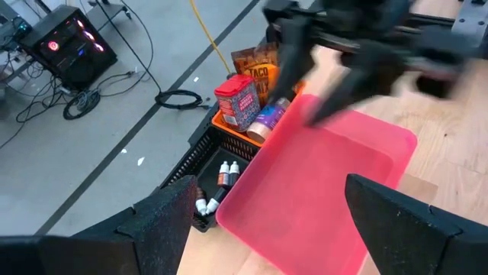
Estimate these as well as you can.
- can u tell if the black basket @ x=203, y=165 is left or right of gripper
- That's left.
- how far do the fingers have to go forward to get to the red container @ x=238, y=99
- 31.5 centimeters or so.
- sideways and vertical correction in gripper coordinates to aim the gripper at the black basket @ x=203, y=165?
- Shift 9.0 centimeters to the left and 14.3 centimeters down.
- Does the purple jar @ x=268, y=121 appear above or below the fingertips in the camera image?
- The purple jar @ x=268, y=121 appears above the fingertips in the camera image.
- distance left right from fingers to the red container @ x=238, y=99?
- Roughly 2.4 centimeters to the left.
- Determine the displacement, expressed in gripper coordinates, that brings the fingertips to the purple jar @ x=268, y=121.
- The hand-frame displacement from the fingertips to the purple jar @ x=268, y=121 is 2.8 centimeters to the right, 5.9 centimeters down and 31.3 centimeters forward.
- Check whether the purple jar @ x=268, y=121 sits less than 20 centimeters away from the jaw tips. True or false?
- False.
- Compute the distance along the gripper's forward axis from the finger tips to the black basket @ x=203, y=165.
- Around 31.3 centimeters forward.
